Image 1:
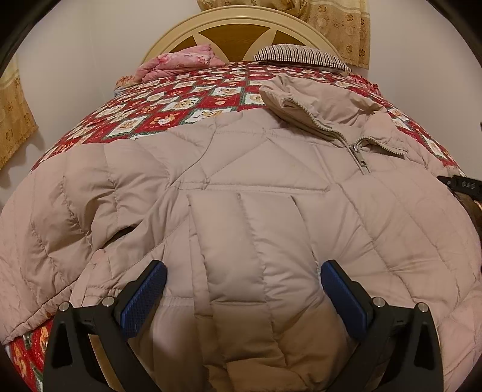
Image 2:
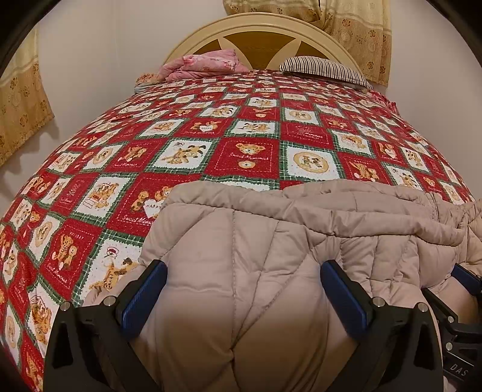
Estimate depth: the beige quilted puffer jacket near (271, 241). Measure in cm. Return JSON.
{"answer_cm": 10.2}
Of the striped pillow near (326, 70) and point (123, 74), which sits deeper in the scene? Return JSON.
{"answer": "point (123, 74)"}
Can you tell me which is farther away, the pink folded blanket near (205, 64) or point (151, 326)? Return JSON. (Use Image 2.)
{"answer": "pink folded blanket near (205, 64)"}
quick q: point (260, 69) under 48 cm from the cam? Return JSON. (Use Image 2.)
{"answer": false}
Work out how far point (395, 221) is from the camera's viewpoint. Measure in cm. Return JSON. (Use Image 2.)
{"answer_cm": 9.2}
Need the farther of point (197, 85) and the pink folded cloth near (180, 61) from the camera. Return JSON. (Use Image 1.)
{"answer": "pink folded cloth near (180, 61)"}
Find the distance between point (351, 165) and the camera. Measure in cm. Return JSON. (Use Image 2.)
{"answer_cm": 23.5}
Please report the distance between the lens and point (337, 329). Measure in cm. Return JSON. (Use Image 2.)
{"answer_cm": 6.8}
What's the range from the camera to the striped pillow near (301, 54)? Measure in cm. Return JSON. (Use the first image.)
{"answer_cm": 81.8}
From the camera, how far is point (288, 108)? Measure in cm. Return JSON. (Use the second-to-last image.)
{"answer_cm": 18.2}
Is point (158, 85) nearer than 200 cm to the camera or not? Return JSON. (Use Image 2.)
{"answer": true}
